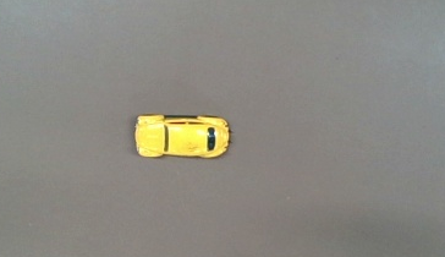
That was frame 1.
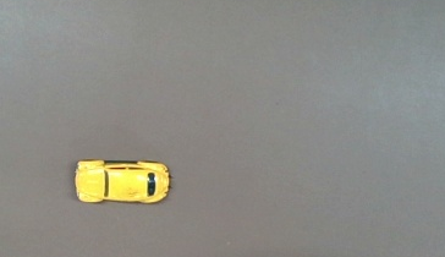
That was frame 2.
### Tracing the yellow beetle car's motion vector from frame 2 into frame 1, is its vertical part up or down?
up

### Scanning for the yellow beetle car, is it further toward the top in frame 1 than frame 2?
yes

